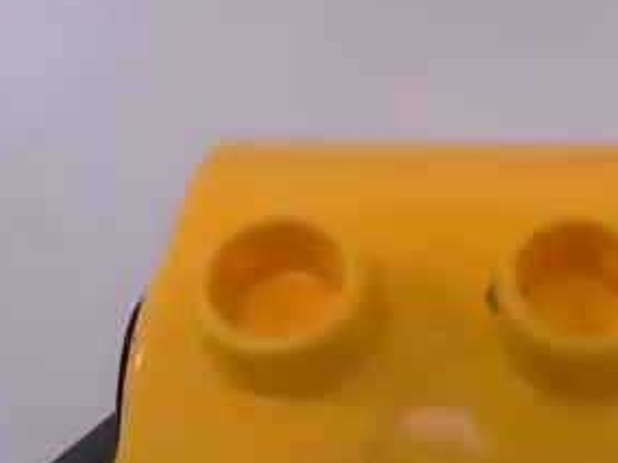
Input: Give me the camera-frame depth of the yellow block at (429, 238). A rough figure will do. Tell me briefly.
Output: Approximately 75 millimetres.
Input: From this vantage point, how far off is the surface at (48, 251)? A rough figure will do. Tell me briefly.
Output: Approximately 134 millimetres.
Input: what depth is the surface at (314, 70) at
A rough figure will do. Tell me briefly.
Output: Somewhere near 144 millimetres.
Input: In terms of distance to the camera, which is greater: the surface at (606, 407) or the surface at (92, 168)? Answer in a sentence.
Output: I think the surface at (92, 168).
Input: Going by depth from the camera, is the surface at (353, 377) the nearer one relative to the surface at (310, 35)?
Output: yes
